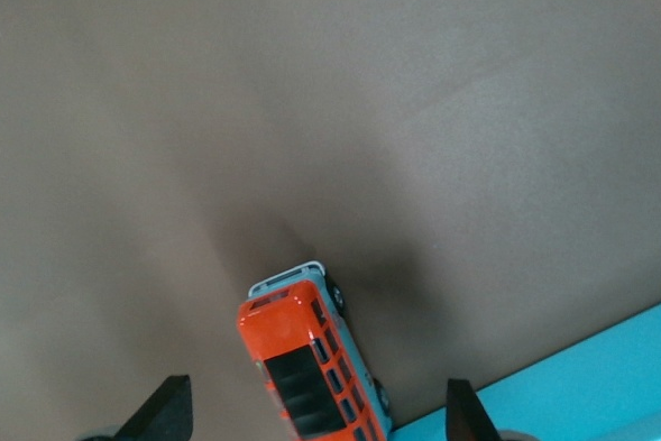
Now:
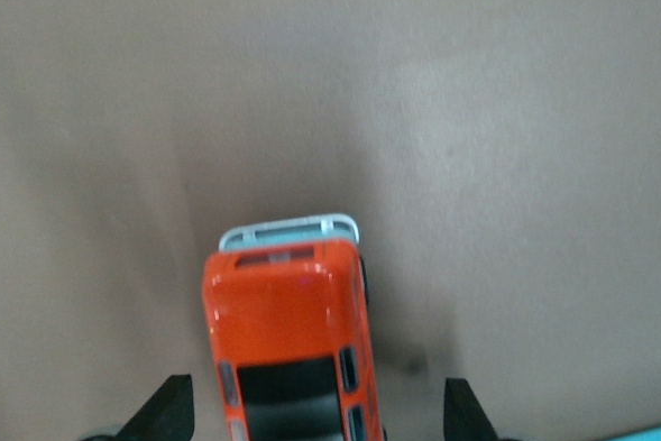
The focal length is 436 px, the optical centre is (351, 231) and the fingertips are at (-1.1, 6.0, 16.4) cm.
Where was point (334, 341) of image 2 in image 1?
[308, 338]
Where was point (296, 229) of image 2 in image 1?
[288, 275]
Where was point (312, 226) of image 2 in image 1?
[297, 271]
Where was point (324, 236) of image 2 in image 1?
[302, 276]
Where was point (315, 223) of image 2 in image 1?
[298, 269]
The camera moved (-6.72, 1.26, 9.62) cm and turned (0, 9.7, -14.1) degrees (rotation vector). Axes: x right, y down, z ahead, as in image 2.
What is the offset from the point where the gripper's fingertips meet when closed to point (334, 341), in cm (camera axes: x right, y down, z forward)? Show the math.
Match in image 1: (308, 338)
Lens distortion: small
With the camera's turn undone = (308, 338) rotated by (0, -9.7, 14.1) degrees = (206, 318)
Parallax in x = 206 − 334 = -128 px
Pixels from centre = 206 − 351 = -145 px
Depth = (focal length × move right − pixels from centre × move ahead) ÷ parallax = (436 × (-6.72) − (-145) × 9.62) ÷ (-128) = (-2929.92 − (-1394.9)) ÷ (-128) = -1535.02 ÷ (-128) = 12.0 cm
Right of the camera = (x − centre x) × depth ÷ focal length = (334 − 351) × 12.0 ÷ 436 = -0.5 cm
Down from the camera = (y − centre y) × depth ÷ focal length = (341 − 231) × 12.0 ÷ 436 = 3.0 cm
From the fingertips = (right, down, depth) − fingertips = (-0.5, 3.0, 12.0) − (-1.1, 6.0, 16.4) = (0.6, -3.0, -4.4) cm
Between the fingers? no
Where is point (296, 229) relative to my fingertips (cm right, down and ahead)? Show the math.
Match in image 1: (288, 275)
Lens distortion: small
With the camera's turn undone = (288, 275) rotated by (0, -9.7, 14.1) degrees = (201, 250)
Parallax in x = 201 − 296 = -95 px
Pixels from centre = 201 − 351 = -150 px
Depth = (focal length × move right − pixels from centre × move ahead) ÷ parallax = (436 × (-6.72) − (-150) × 9.62) ÷ (-95) = (-2929.92 − (-1443)) ÷ (-95) = -1486.92 ÷ (-95) = 15.7 cm
Right of the camera = (x − centre x) × depth ÷ focal length = (296 − 351) × 15.7 ÷ 436 = -2.0 cm
Down from the camera = (y − centre y) × depth ÷ focal length = (229 − 231) × 15.7 ÷ 436 = -0.1 cm
From the fingertips = (right, down, depth) − fingertips = (-2.0, -0.1, 15.7) − (-1.1, 6.0, 16.4) = (-0.9, -6.1, -0.7) cm
Between the fingers? no
